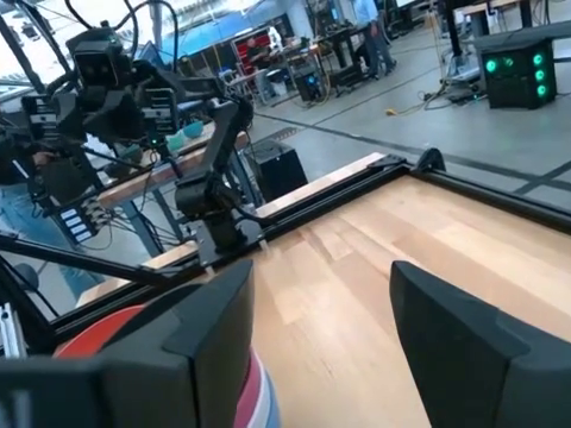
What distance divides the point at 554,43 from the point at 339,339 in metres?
4.108

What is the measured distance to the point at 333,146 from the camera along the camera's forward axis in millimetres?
4264

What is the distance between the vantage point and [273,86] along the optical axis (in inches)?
222.35

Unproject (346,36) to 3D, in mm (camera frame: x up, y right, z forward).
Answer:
(2505, 866, 5358)

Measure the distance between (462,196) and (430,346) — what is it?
576 millimetres

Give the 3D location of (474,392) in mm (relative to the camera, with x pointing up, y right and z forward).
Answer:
(-33, 34, 69)

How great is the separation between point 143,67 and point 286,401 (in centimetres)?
48.2

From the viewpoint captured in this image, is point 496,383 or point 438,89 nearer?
point 496,383

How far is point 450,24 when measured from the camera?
4230mm

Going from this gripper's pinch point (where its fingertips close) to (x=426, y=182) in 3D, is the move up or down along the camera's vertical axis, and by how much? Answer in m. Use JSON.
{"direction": "up", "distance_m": 0.075}

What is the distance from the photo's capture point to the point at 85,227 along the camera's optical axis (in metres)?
2.015

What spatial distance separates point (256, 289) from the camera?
59.3 centimetres

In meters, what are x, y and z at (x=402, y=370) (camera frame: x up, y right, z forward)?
(-0.149, 0.112, 0.362)

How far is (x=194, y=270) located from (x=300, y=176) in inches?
80.27

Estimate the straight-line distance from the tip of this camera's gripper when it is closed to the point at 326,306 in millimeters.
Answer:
399

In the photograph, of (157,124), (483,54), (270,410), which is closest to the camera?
(270,410)

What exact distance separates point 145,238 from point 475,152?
7.924ft

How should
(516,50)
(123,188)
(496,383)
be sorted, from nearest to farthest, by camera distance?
(496,383) → (123,188) → (516,50)

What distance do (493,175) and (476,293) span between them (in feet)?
7.863

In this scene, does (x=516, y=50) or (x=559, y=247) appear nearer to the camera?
(x=559, y=247)

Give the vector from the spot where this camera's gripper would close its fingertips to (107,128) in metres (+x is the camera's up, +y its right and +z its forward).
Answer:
(0.118, -0.222, 0.344)

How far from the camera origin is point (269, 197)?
267.8cm

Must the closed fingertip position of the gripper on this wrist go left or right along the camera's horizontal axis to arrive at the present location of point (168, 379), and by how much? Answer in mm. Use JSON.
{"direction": "left", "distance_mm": 27}

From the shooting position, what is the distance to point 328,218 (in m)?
0.716

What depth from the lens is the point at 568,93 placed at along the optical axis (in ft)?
10.496

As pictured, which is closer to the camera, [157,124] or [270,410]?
[270,410]

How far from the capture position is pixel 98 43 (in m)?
0.477
